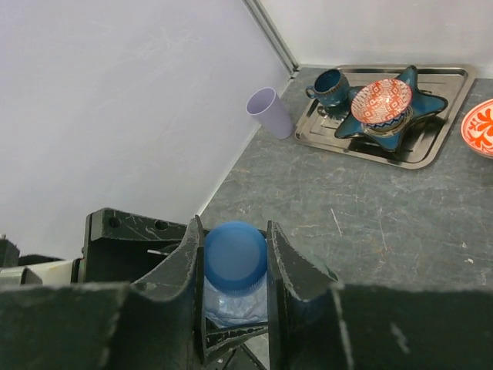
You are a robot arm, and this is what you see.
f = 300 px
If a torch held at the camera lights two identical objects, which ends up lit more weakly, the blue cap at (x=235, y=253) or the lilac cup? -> The lilac cup
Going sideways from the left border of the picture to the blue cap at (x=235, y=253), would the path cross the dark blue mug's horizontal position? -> No
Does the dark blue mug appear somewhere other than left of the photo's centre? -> Yes
